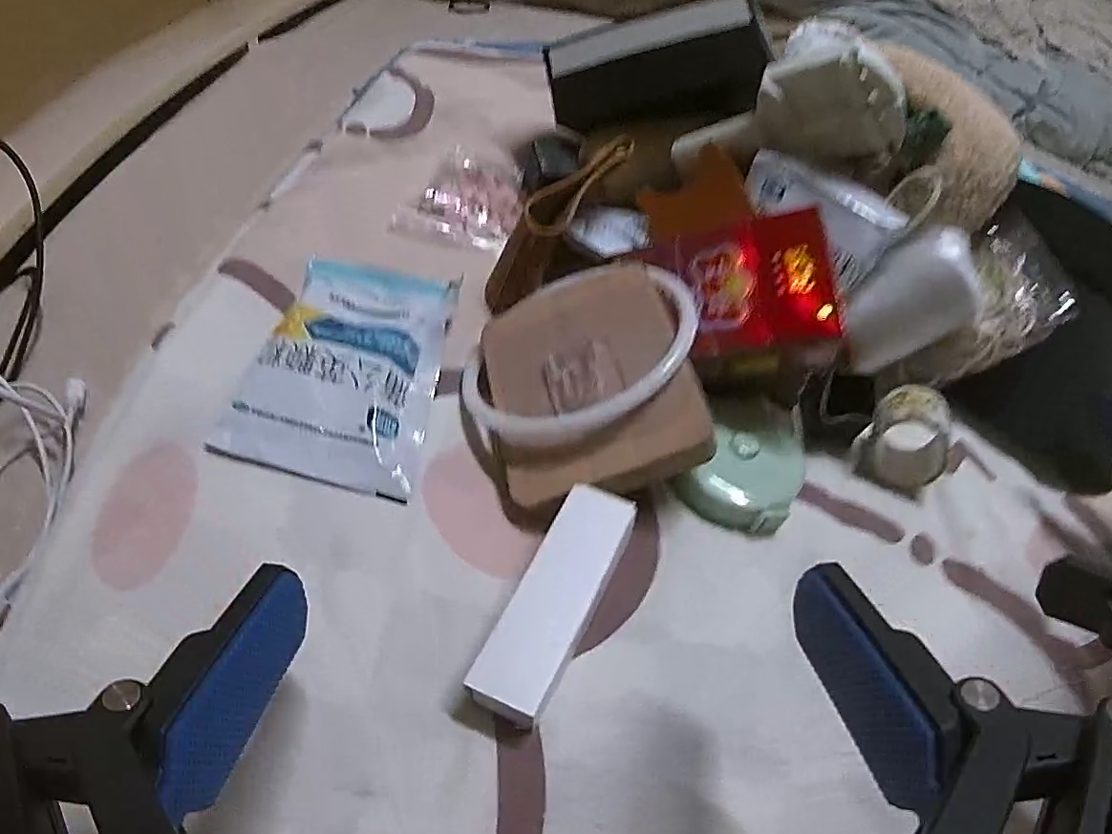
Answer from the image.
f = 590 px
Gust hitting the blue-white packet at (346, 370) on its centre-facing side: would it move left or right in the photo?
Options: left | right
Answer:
left
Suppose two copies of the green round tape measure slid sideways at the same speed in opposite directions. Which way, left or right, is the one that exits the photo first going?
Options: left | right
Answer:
right
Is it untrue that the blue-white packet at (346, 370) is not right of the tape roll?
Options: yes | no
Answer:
no
